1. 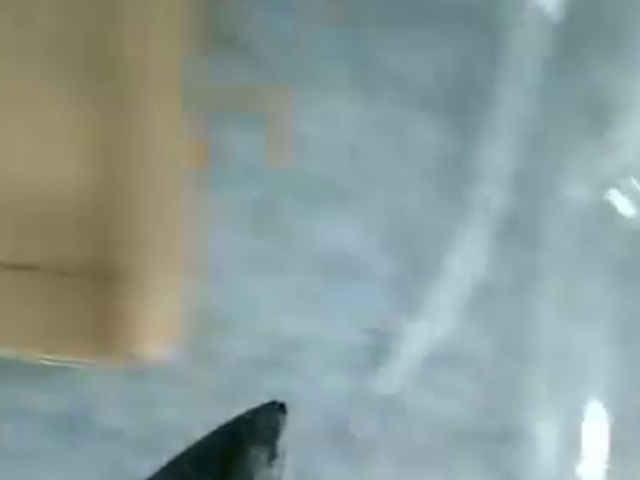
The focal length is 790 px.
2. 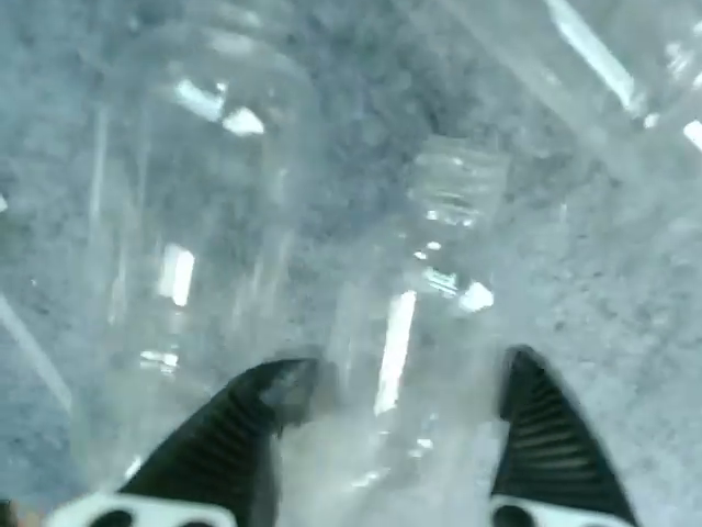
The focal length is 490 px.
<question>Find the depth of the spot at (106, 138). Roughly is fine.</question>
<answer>11 cm</answer>
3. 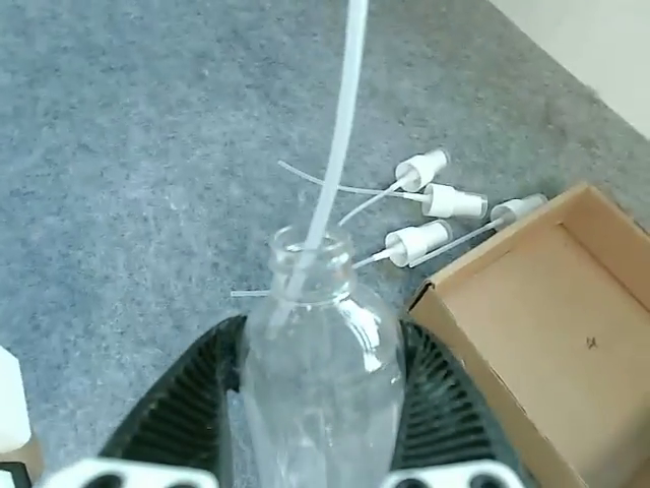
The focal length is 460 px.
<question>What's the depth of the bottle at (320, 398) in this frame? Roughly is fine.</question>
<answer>12 cm</answer>
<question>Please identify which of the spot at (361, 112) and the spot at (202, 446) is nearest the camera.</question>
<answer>the spot at (202, 446)</answer>
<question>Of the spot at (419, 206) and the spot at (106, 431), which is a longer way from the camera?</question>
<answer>the spot at (419, 206)</answer>
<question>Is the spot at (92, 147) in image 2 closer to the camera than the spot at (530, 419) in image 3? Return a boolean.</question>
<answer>true</answer>
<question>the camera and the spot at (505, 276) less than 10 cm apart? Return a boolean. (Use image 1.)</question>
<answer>false</answer>
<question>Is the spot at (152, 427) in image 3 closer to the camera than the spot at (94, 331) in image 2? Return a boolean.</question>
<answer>true</answer>
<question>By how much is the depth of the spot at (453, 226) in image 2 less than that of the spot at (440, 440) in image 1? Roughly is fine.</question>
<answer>9 cm</answer>
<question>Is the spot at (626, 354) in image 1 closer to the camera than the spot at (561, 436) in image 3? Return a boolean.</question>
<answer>true</answer>
